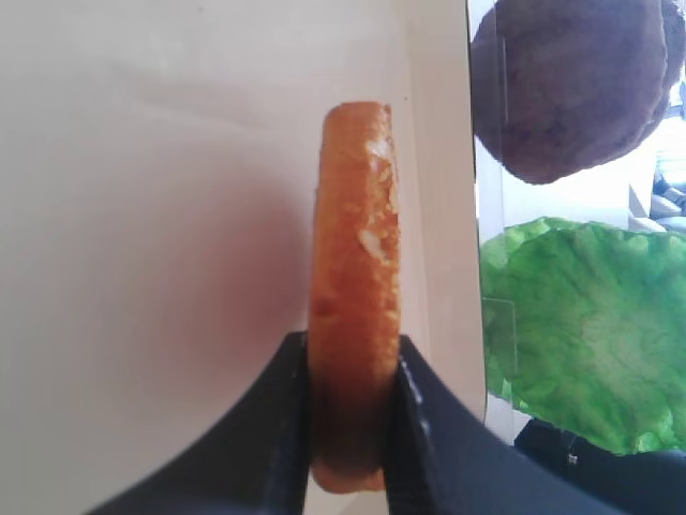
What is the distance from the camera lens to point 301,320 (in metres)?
0.187

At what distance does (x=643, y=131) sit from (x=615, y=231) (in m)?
0.055

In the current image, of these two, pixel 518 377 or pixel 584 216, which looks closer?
pixel 518 377

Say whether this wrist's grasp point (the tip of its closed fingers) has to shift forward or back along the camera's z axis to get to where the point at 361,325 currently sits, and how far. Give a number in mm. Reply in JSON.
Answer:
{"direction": "back", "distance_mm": 29}

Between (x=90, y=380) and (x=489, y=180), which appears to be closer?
(x=90, y=380)

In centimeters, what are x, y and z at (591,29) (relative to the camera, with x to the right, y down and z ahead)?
(9.9, -8.2, 21.2)

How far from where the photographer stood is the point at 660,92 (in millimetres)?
202

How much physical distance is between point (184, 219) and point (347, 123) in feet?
0.211

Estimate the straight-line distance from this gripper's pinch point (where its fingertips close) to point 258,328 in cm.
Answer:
5.9

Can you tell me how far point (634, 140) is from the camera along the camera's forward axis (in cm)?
21.1

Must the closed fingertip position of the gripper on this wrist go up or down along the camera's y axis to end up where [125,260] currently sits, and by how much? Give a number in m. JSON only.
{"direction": "up", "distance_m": 0.021}

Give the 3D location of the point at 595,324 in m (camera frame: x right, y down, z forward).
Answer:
(0.126, 0.045, 0.265)

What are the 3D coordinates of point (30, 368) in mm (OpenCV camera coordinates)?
(-71, 30, 120)

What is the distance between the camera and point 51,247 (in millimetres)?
122

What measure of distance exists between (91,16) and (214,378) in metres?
0.103

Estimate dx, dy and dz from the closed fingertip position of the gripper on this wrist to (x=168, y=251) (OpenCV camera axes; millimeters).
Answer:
(-49, -23, 24)

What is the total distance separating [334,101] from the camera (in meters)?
0.195

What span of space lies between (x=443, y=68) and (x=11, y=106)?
168mm

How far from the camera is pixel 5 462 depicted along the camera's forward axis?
0.382ft

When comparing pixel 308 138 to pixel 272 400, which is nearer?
pixel 272 400

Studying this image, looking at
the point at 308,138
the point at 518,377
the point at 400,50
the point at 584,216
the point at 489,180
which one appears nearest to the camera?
the point at 308,138

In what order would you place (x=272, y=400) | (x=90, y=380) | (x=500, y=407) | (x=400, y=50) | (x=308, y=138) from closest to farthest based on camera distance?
(x=272, y=400), (x=90, y=380), (x=308, y=138), (x=400, y=50), (x=500, y=407)

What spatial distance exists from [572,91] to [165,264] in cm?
17.6

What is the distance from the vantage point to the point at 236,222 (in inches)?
6.40

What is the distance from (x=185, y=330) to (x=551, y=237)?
190 millimetres

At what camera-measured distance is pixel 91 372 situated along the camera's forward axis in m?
0.131

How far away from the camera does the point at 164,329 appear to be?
14.5 cm
